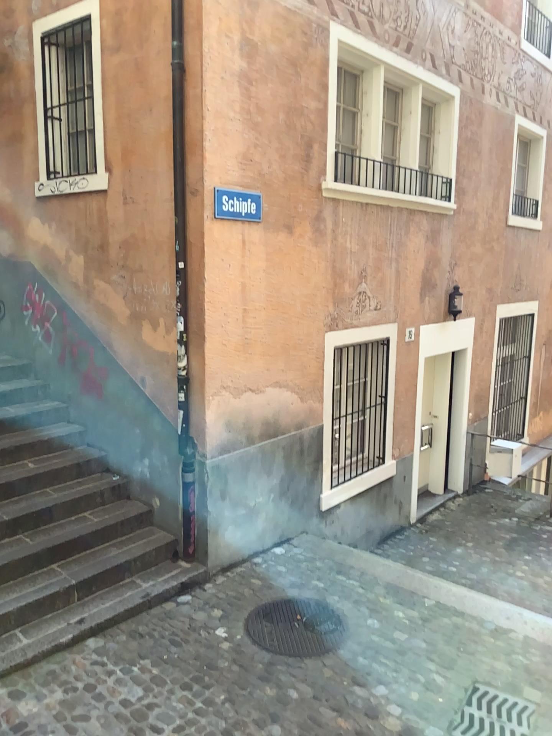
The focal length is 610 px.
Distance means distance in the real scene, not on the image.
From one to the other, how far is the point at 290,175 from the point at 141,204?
122cm

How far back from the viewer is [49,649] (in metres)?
3.78

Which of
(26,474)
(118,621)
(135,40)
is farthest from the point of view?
(26,474)

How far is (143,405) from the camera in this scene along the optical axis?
4.97 m

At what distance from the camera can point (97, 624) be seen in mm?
4043

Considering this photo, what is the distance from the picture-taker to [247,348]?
4852 mm

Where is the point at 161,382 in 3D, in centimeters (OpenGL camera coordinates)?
(-92, -13, -483)

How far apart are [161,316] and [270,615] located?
7.65ft

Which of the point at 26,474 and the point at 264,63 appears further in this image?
the point at 26,474

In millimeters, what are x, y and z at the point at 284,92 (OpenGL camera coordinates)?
(58, 2139, -4773)

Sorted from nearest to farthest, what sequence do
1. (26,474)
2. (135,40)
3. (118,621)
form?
(118,621) → (135,40) → (26,474)

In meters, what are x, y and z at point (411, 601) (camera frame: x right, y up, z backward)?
(0.99, -1.74, -4.51)

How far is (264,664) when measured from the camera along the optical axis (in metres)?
3.75

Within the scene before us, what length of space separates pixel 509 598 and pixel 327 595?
53.6 inches

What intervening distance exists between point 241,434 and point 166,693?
200 cm

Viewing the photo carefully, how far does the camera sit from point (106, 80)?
472 cm

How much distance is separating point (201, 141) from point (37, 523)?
119 inches

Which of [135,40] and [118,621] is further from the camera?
[135,40]

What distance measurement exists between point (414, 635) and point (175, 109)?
12.9 feet

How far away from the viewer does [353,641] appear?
4012mm

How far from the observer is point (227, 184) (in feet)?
14.9

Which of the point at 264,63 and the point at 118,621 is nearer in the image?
the point at 118,621

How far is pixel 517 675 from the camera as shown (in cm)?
374
